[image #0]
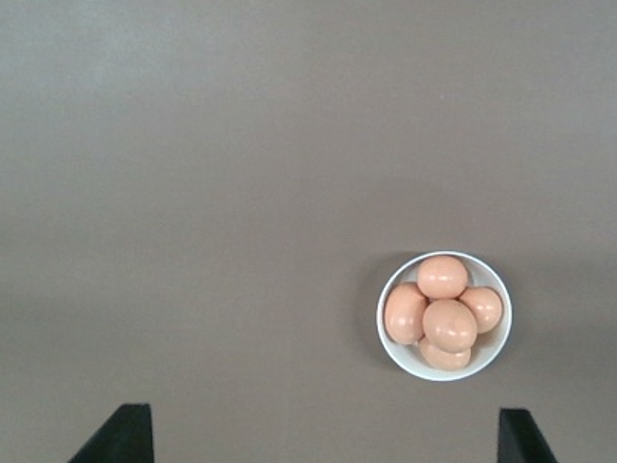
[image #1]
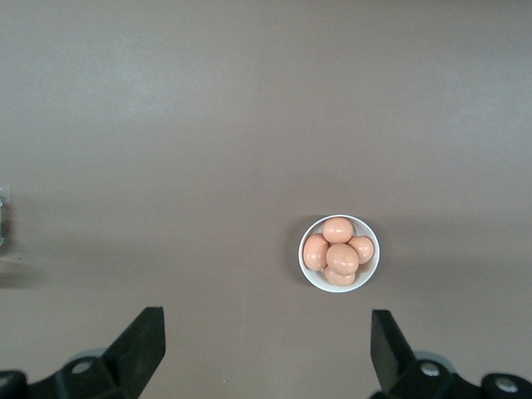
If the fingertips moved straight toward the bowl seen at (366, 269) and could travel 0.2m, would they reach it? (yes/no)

no

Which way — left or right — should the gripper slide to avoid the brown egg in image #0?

left

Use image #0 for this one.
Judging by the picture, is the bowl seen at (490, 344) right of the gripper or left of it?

right

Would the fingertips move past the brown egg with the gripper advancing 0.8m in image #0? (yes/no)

yes

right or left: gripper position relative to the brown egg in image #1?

left

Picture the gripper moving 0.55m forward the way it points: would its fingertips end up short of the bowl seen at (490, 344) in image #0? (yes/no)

no

